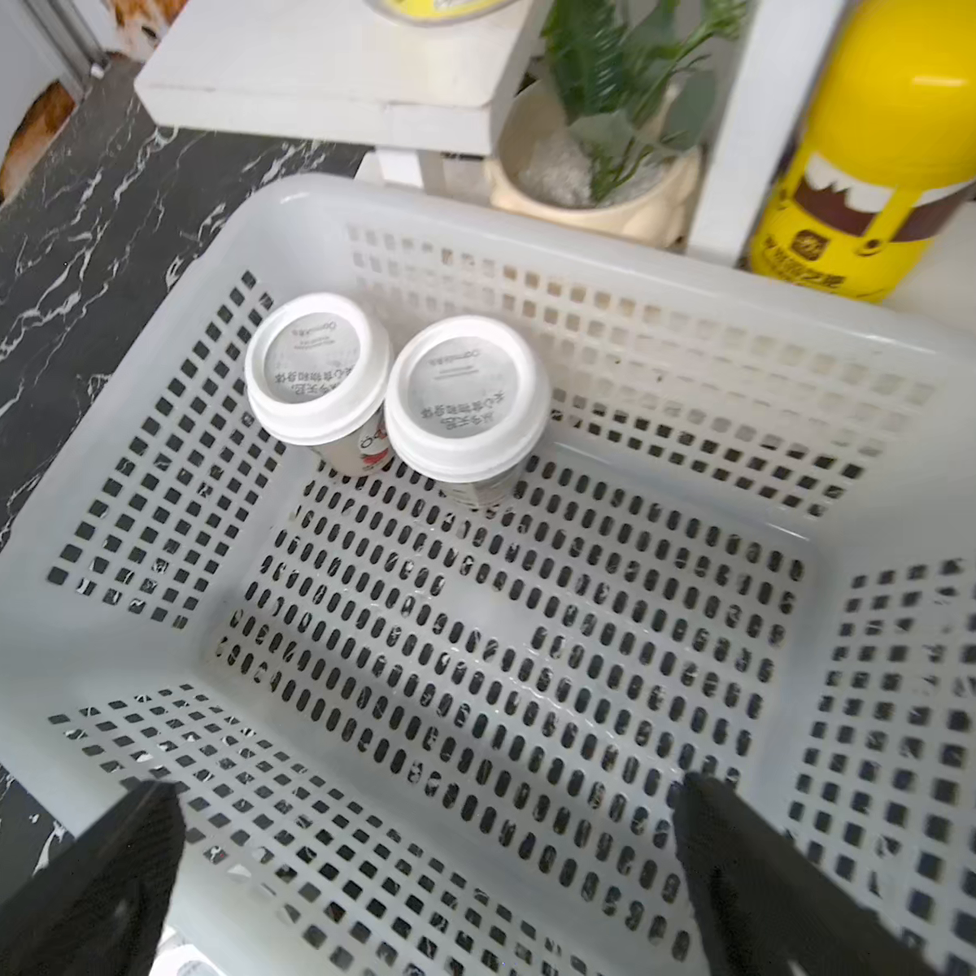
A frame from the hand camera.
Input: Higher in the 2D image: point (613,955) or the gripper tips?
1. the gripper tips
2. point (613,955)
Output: 1
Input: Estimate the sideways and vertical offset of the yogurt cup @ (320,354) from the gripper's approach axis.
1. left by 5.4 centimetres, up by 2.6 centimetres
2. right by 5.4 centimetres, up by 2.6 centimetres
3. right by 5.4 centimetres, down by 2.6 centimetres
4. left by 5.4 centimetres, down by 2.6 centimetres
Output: 1
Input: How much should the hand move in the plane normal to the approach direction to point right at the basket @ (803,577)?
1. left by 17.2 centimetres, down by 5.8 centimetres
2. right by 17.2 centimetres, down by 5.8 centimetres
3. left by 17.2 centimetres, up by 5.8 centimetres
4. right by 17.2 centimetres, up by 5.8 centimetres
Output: 2
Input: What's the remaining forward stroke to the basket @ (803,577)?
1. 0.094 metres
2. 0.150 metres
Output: 2
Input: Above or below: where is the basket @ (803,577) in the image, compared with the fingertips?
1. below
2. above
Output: 2
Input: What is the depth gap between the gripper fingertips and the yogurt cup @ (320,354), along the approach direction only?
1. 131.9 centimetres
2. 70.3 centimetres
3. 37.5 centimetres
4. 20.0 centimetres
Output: 4
